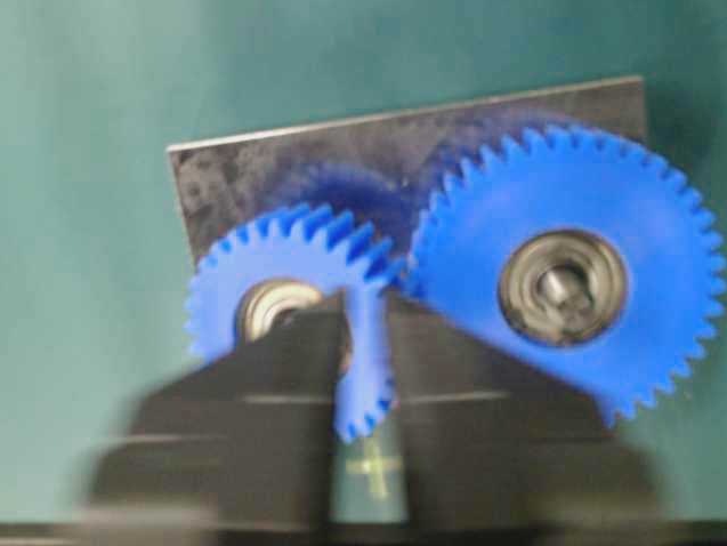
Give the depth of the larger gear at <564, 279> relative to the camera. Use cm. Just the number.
19.1
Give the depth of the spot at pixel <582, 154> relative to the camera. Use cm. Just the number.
18.6
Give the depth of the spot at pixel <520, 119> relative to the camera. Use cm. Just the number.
22.6
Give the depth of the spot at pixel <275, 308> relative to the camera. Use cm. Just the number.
19.7
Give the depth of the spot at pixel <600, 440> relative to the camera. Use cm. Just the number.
8.2
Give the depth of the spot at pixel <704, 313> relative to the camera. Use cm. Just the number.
19.5
